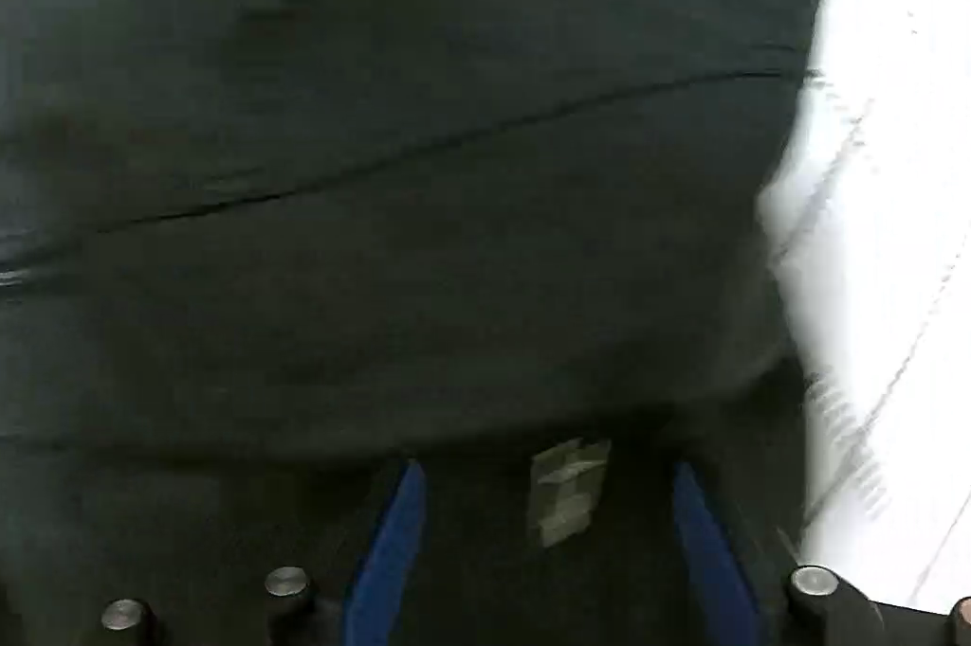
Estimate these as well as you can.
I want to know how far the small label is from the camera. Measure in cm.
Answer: 11.9
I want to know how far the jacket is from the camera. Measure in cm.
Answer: 12.0
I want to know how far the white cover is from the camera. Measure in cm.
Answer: 14.9
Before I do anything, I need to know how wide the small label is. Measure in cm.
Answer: 1.5
